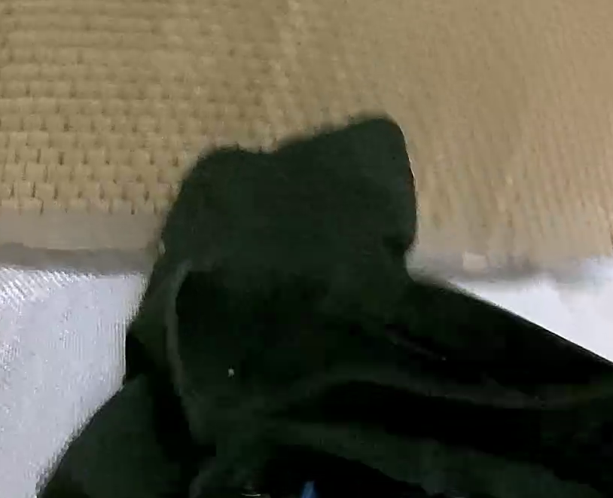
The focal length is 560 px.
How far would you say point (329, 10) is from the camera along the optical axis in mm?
319

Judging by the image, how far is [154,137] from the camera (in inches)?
12.40

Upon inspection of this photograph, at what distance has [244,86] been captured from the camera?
32.2 centimetres

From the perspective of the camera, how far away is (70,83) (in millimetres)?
287

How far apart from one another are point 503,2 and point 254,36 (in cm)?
17.7

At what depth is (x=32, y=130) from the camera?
0.947 feet

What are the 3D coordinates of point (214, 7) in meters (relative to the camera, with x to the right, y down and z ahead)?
(-0.054, -0.140, 0.298)

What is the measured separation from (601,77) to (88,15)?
1.255 feet

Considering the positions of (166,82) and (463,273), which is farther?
(463,273)

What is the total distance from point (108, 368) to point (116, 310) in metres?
0.05

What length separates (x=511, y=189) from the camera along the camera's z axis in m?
0.41

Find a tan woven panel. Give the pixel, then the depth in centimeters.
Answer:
(286, 19), 31.3 centimeters

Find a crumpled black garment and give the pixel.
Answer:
(361, 343)

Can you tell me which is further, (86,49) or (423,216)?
(423,216)

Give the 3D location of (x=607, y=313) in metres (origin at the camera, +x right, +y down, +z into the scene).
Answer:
(0.271, 0.052, 0.449)

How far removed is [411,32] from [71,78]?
21.0 cm

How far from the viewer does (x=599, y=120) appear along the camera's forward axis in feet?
1.37

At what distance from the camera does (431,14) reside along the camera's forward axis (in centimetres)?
33.8
